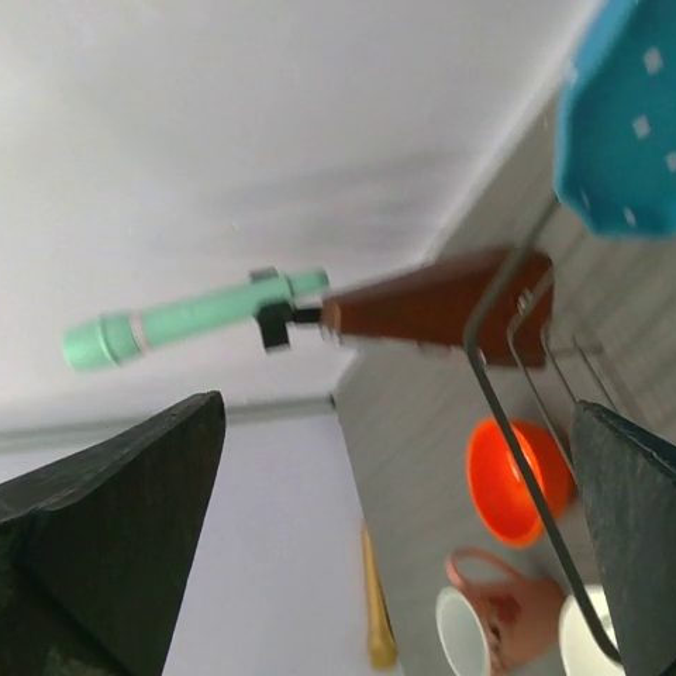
> Along the direction of approach, how far does the pinkish mug lie ahead of the tips? A rough figure will do.
Approx. 6 cm
> In this wrist-cam shot, is the pinkish mug on the left or the right side of the fingers?
Right
